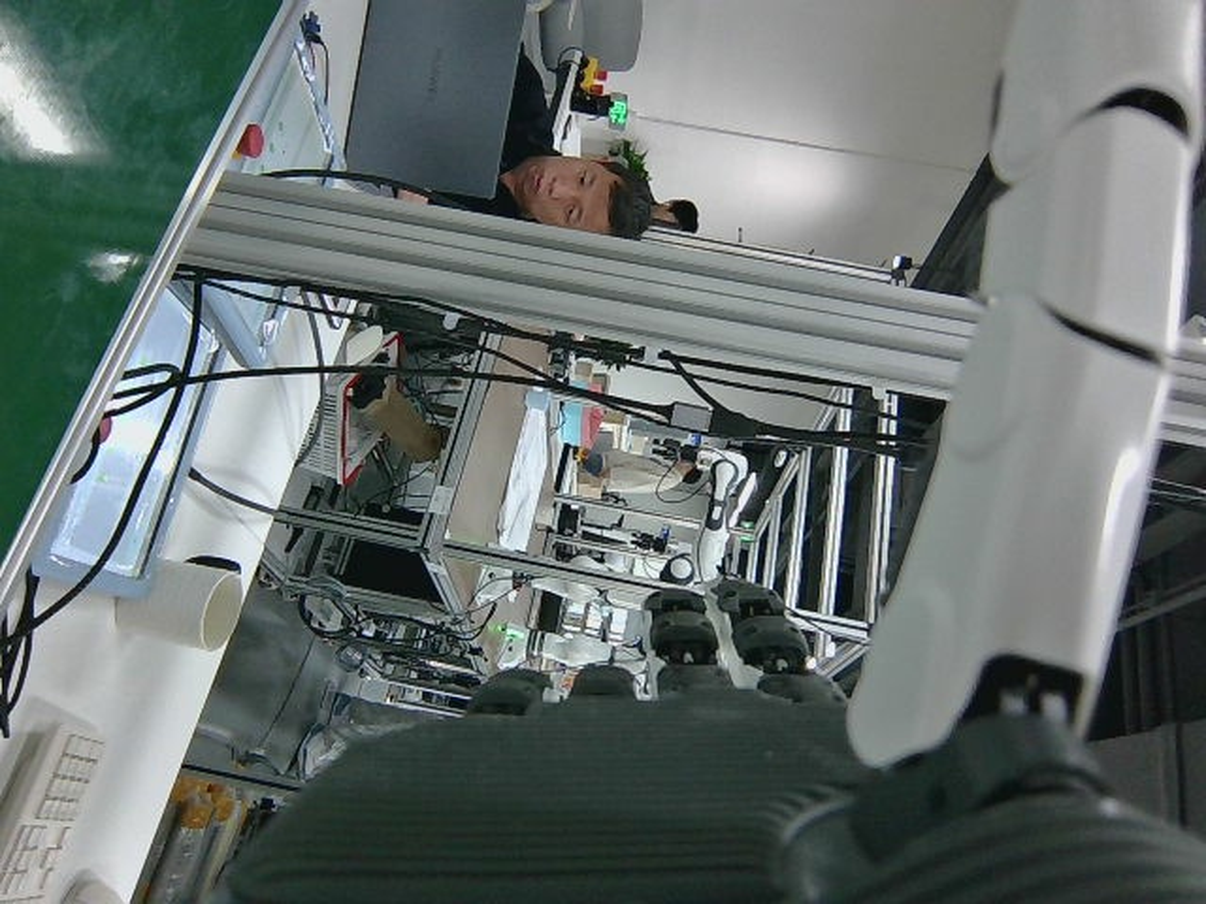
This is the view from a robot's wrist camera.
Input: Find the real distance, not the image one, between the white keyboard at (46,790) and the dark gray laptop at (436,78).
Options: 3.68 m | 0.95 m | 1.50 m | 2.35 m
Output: 0.95 m
